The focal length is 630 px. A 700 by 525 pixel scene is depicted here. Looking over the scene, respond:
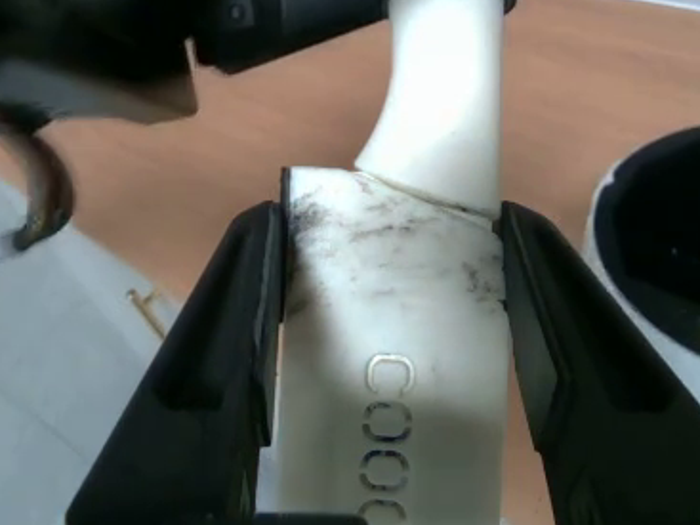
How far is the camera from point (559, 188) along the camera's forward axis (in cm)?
57.4

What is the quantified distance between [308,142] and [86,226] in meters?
0.267

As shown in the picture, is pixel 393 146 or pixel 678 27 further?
pixel 678 27

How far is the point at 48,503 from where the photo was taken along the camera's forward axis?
3.942 feet

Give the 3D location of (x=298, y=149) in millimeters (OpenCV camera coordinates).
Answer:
(-59, -128, 701)

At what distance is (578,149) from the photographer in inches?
24.21

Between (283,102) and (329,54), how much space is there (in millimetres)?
111

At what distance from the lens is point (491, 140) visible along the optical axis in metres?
0.138

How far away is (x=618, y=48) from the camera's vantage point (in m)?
0.688

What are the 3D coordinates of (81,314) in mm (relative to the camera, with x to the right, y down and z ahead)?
(-470, 89, 1081)

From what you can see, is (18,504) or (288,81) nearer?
(288,81)

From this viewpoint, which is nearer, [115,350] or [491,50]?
[491,50]

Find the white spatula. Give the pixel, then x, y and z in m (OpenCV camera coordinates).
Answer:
(403,277), at (0.011, 0.003, 0.129)

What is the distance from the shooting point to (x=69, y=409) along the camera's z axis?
1146mm

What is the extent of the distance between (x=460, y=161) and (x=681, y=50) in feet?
2.162

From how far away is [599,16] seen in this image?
736 millimetres

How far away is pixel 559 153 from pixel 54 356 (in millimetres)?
898

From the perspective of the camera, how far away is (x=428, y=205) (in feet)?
0.435
